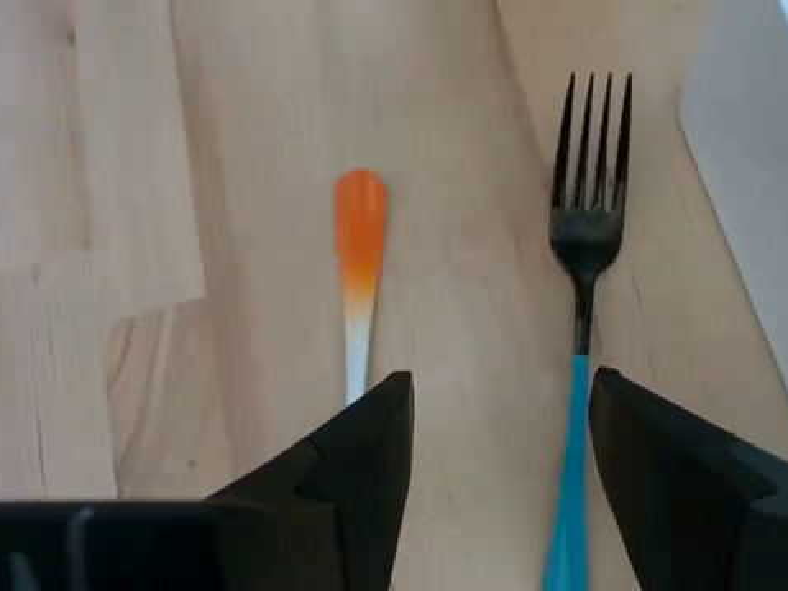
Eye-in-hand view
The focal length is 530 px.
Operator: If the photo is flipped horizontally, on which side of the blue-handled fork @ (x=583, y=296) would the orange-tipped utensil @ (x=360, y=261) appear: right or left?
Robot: right
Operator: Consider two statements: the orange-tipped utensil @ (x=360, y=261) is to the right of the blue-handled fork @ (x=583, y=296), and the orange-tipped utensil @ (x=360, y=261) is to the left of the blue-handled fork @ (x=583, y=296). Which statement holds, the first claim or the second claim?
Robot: the second claim
